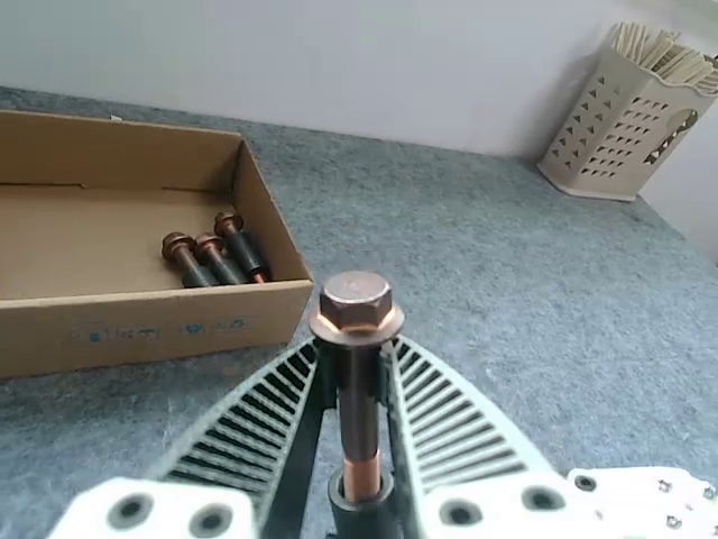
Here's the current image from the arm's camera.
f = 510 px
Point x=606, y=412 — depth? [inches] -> 13.9
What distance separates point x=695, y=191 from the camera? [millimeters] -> 914
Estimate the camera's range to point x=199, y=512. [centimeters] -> 7.1
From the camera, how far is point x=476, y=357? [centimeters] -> 34.8
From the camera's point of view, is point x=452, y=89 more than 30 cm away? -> Yes.
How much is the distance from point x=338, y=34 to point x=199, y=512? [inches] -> 18.3
